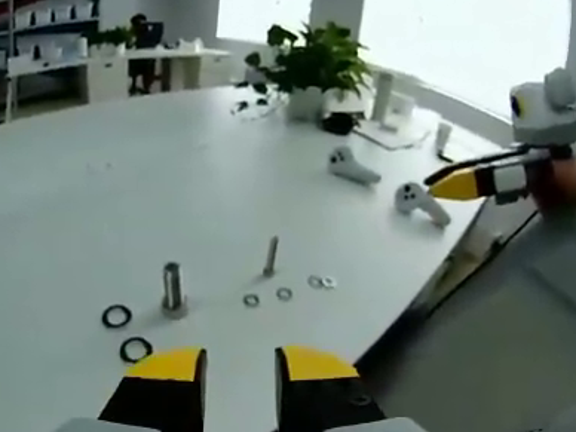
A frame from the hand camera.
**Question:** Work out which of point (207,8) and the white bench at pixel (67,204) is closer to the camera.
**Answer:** the white bench at pixel (67,204)

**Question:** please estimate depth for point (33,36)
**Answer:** ~310.6 cm

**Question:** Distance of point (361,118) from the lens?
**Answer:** ~120.9 cm

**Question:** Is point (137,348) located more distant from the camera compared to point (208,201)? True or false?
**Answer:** false

